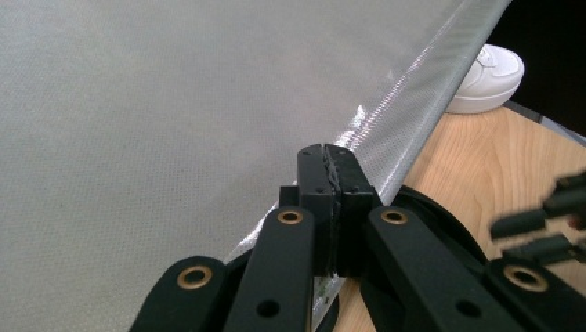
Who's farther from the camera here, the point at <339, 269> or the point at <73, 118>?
the point at <73, 118>
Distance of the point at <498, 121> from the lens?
Roughly 0.442 m.
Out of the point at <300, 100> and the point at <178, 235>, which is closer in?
the point at <178, 235>
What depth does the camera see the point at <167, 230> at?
About 0.102 m from the camera.
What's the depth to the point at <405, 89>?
Somewhere near 0.152 m.
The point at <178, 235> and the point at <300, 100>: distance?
Around 0.080 m.
